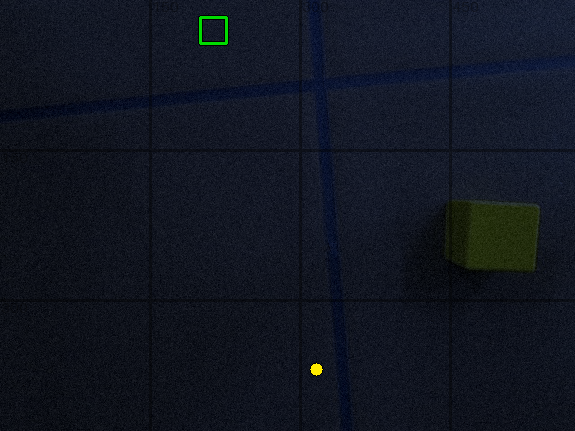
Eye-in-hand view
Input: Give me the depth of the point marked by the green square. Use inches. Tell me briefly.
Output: Approximately 13.6 in.
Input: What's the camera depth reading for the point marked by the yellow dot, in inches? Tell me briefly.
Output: Estimated at 14.0 in.
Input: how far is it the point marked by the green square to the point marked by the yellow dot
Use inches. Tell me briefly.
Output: approx 11.7 in
